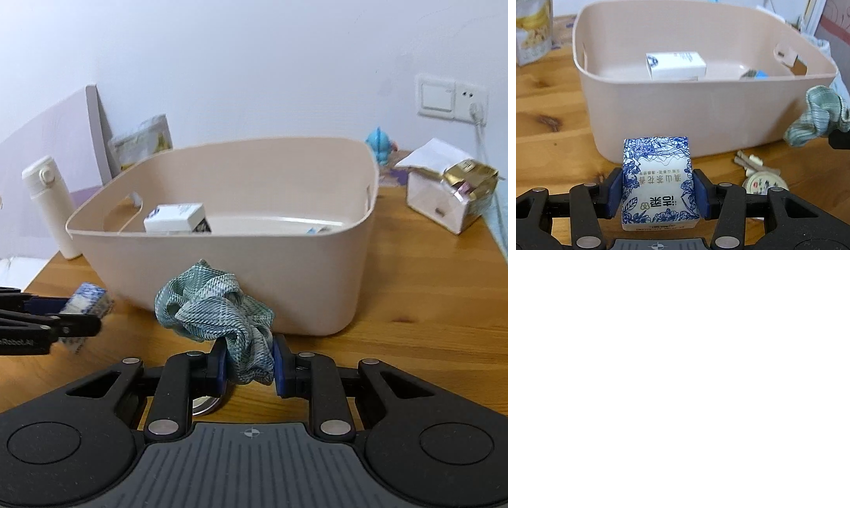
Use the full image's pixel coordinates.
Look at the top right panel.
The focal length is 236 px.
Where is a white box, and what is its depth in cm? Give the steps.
Pixel: (675, 65)
Opposite edges: (646, 66), (706, 66)
Apparent size = 706 − 646 = 60 px
True size ≈ 6.2 cm
Distance from the camera = focal length × true size ÷ apparent size = 236 × 6.2 ÷ 60 = 24.4 cm
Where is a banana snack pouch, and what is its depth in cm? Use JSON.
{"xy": [531, 16], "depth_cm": 33.2}
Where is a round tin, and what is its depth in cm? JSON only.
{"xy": [763, 183], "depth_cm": 21.7}
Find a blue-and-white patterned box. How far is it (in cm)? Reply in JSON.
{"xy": [657, 179], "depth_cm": 13.9}
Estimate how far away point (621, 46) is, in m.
0.337
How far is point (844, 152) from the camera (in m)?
0.282
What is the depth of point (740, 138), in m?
0.237
